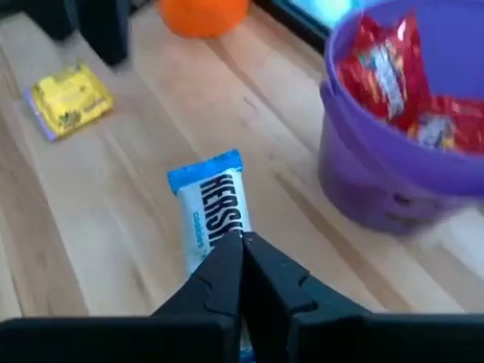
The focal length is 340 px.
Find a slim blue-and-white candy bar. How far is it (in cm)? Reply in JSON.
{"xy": [211, 203], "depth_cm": 12.7}
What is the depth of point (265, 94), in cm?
34.7
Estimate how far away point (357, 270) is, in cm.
24.6
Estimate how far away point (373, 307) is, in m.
0.232
